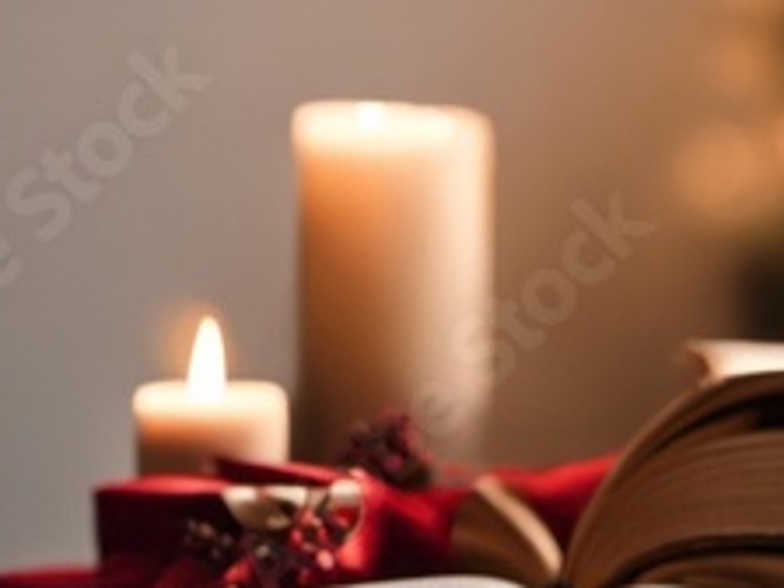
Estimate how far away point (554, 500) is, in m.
1.106
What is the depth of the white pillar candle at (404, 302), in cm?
122.1
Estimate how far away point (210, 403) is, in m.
1.111
